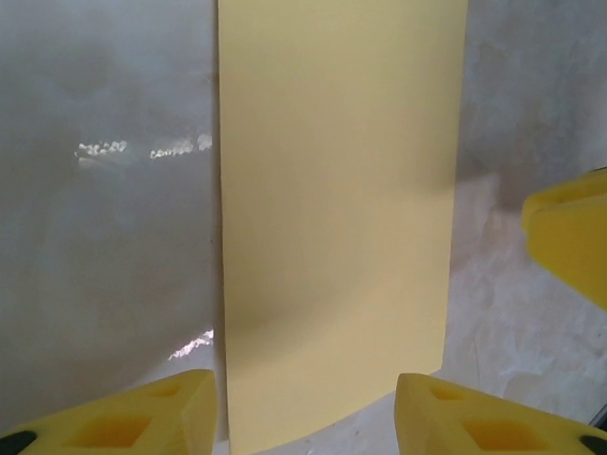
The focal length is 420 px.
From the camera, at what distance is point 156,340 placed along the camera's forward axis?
10.1cm

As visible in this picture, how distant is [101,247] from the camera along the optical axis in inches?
3.59

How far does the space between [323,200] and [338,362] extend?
5.4 centimetres

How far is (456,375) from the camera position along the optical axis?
0.179 meters

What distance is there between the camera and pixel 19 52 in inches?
3.09

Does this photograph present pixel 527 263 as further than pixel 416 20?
Yes

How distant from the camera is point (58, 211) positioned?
0.086m

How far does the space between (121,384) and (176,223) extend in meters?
0.040

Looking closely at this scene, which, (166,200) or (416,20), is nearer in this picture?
(166,200)

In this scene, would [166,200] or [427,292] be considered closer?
[166,200]

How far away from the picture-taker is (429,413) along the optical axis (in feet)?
0.232

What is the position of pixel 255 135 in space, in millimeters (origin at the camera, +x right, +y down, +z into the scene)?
(-12, -24, 109)

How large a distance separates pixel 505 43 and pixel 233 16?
11.7 cm

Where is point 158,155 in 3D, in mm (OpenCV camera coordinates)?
(-33, -16, 96)

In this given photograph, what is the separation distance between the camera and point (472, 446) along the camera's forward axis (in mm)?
60

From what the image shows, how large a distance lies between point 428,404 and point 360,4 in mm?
107

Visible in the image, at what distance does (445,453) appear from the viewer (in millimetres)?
63

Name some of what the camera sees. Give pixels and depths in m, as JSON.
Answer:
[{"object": "sheet", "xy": [337, 192], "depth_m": 0.127}]
